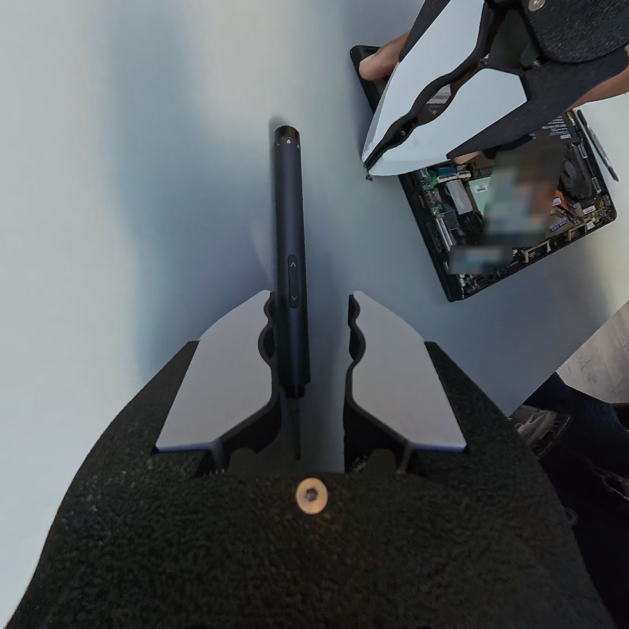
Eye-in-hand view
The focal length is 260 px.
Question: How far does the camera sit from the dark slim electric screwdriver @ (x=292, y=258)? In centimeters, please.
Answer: 14.9 centimeters

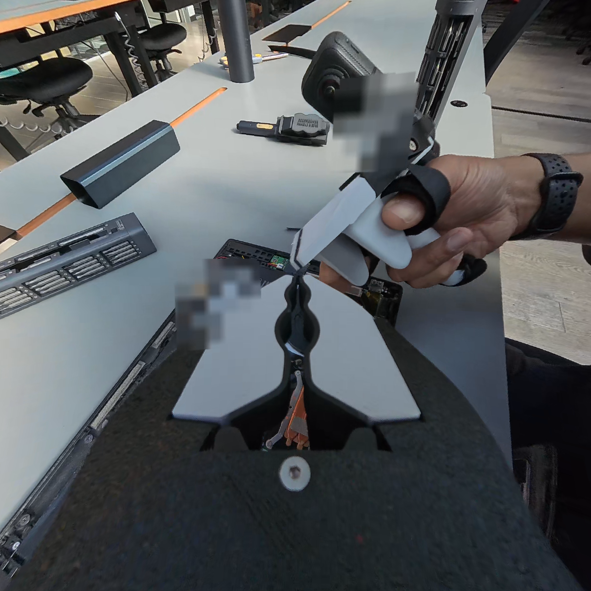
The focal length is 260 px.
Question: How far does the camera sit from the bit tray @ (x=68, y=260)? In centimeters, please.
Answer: 26.7 centimeters

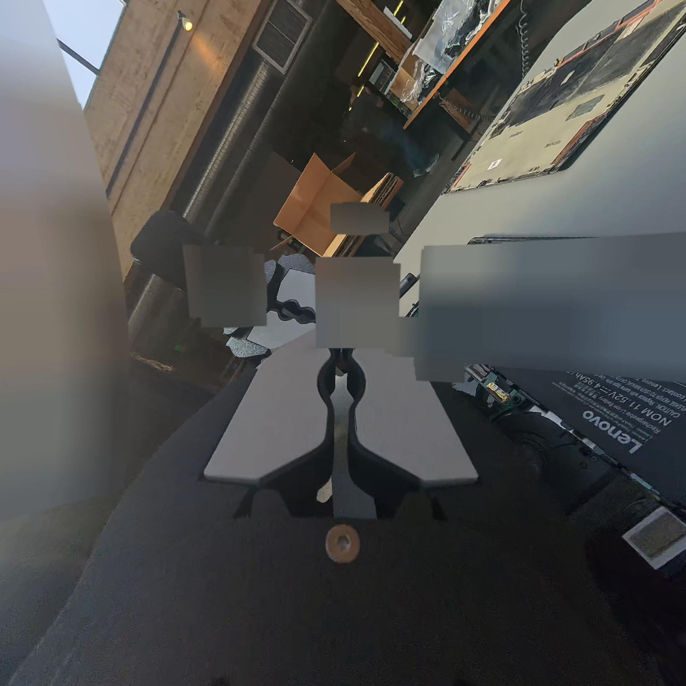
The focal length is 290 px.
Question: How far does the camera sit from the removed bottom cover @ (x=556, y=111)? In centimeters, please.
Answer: 35.1 centimeters

